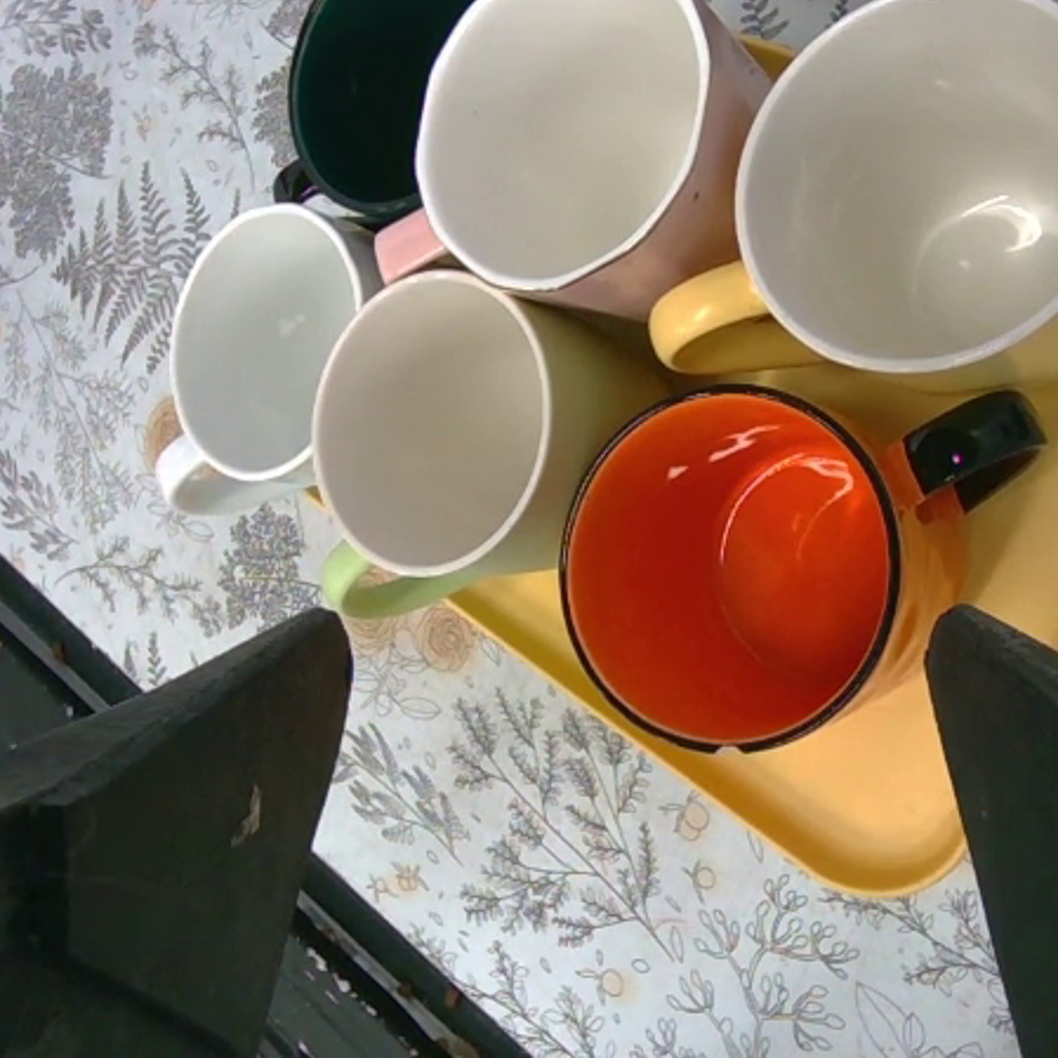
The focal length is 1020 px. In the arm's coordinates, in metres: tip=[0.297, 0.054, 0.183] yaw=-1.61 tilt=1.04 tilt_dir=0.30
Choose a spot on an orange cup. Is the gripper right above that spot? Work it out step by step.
Orange cup: at (762, 569)
Spot straight below the gripper: (934, 604)
Gap right in the picture ≈ -0.048 m
Gap up in the picture ≈ 0.010 m
Picture right, in the arm's axes = (cos(yaw), sin(yaw)) = (cos(-1.61), sin(-1.61)) = (-0.039, -0.999)
Picture up, in the arm's axes = (-sin(yaw), cos(yaw)) = (0.999, -0.039)
Move = gap right · picture right + gap up · picture up = -0.048 · (-0.039, -0.999) + 0.010 · (0.999, -0.039) = (0.012, 0.048) m
Goal = tip + move = (0.297, 0.054) + (0.012, 0.048) = (0.309, 0.102) m
Distance to move = √(0.012² + 0.048²) = 0.049 m
Lined up (within 0.02 m)? 0.049 ≥ 0.02, so no
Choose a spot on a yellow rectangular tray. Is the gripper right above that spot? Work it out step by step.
Yellow rectangular tray: at (844, 797)
Spot straight below the gripper: (934, 604)
Gap right in the picture ≈ -0.029 m
Gap up in the picture ≈ -0.059 m
Picture right, in the arm's axes = (cos(yaw), sin(yaw)) = (cos(-1.61), sin(-1.61)) = (-0.039, -0.999)
Picture up, in the arm's axes = (-sin(yaw), cos(yaw)) = (0.999, -0.039)
Move = gap right · picture right + gap up · picture up = -0.029 · (-0.039, -0.999) + (-0.059) · (0.999, -0.039) = (-0.058, 0.031) m
Goal = tip + move = (0.297, 0.054) + (-0.058, 0.031) = (0.239, 0.085) m
Distance to move = √((-0.058)² + 0.031²) = 0.066 m
Lined up (within 0.02 m)? 0.066 ≥ 0.02, so no
